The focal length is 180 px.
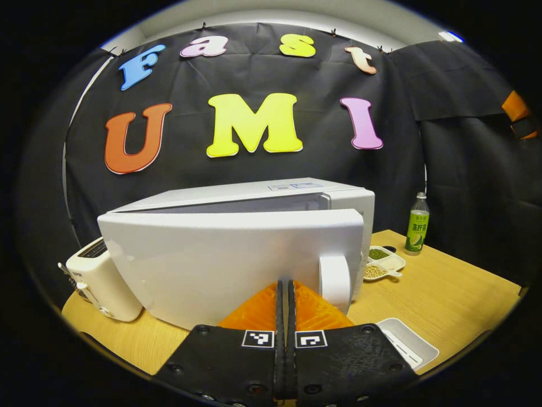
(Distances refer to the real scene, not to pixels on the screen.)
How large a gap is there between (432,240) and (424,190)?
1.057ft

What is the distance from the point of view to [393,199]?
2.411ft

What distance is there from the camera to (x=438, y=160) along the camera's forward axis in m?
0.58

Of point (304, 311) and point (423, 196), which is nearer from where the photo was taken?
point (304, 311)

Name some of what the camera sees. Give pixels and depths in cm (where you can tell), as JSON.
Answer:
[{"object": "microwave oven", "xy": [292, 194], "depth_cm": 24.1}, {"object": "divided dish", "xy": [383, 263], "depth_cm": 38.8}, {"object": "bottle", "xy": [416, 229], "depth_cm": 38.1}, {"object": "worktop", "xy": [438, 294]}, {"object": "tray", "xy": [411, 347]}, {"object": "toaster", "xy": [97, 277]}]

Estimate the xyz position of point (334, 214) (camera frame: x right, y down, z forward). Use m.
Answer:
(0.050, 0.010, 0.137)

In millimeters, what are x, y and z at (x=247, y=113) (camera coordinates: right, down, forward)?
(-102, -396, 619)

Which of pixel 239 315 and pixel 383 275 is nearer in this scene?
pixel 239 315

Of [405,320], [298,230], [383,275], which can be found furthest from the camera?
[383,275]

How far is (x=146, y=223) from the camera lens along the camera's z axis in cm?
13.6

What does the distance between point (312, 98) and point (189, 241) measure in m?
0.81

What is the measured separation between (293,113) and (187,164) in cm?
47.5

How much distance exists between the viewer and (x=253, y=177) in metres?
0.67

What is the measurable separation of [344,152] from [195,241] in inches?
29.01

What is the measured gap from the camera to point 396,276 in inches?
12.95

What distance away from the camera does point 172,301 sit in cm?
15.6

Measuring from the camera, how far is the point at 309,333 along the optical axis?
0.204ft

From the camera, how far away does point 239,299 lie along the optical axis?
148mm
